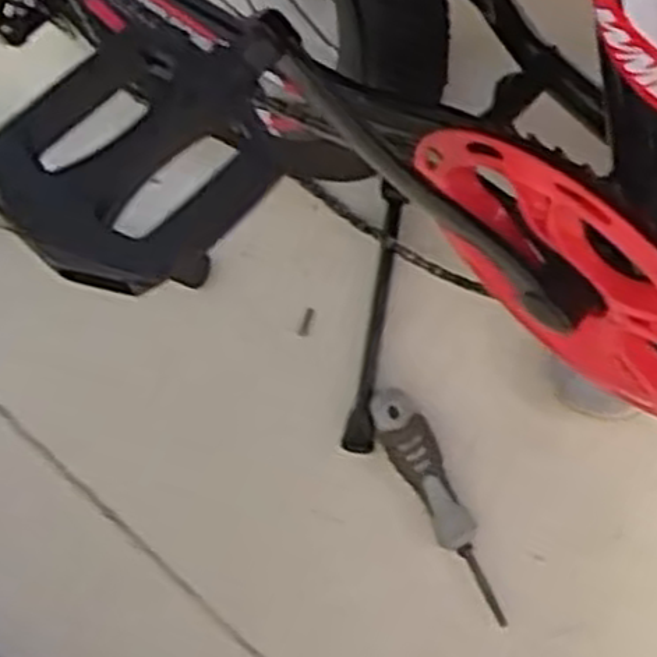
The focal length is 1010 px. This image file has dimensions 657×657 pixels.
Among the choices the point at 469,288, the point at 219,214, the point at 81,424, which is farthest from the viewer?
the point at 81,424

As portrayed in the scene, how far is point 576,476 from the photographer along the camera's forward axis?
2.270ft

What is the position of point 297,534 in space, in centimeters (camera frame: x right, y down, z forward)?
(-1.8, 13.9, 71.9)

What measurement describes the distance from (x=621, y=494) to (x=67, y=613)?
38.9cm

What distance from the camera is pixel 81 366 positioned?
0.781 meters

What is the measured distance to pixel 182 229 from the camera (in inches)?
13.13

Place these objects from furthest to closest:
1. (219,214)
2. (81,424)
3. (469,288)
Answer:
(81,424) → (469,288) → (219,214)

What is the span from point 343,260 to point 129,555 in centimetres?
25.2

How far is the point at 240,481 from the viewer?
0.737 meters

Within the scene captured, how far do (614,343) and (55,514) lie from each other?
1.576 feet

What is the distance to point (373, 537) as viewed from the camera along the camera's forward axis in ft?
2.307

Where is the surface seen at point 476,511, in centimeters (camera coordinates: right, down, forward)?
(10.1, 12.2, 69.1)

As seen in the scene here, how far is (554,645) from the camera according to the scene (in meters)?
0.682

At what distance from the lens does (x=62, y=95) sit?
14.38 inches

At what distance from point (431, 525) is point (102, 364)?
0.271 metres

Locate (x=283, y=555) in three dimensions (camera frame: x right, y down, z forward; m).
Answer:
(-0.027, 0.153, 0.721)

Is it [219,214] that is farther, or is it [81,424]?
[81,424]

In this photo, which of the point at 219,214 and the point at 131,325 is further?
the point at 131,325

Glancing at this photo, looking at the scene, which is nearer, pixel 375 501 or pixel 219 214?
pixel 219 214

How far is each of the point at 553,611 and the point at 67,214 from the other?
0.475 meters

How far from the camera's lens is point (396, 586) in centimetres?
69.9

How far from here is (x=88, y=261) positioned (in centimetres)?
32.8

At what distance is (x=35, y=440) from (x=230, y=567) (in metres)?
0.172
